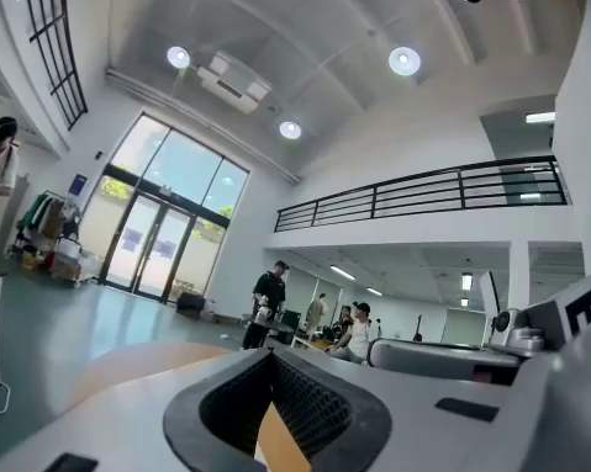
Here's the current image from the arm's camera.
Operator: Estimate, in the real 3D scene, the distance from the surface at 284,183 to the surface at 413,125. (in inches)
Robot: 150.3 in.
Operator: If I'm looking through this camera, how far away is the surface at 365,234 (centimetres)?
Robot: 311.6 cm.
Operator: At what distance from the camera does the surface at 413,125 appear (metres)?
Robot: 3.280 m.
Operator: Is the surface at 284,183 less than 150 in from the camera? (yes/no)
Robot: No.
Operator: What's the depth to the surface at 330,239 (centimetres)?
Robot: 363.7 cm.
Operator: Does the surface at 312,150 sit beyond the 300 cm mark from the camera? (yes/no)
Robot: Yes.
